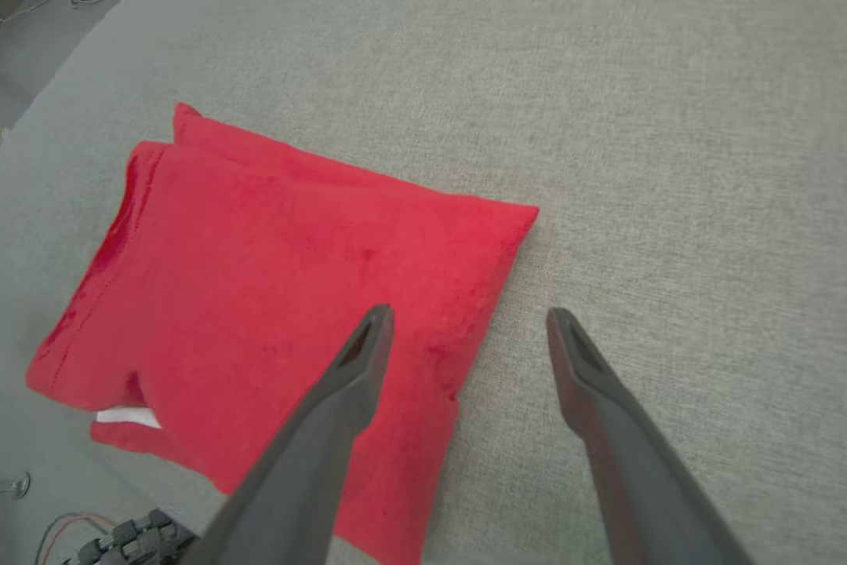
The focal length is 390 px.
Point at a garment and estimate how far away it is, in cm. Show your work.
Pixel: (268, 283)
Edges: (216, 486), (327, 159)
Size in pixels = sqrt((327 - 216)**2 + (486 - 159)**2) = 345 px
Actual size ~ 15.9 cm
Distance = focal length * actual size / size in pixels = 390 * 15.9 / 345 = 18.0 cm
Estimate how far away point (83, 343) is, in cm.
18.3
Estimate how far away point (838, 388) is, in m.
0.129
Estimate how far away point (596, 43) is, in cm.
20.4
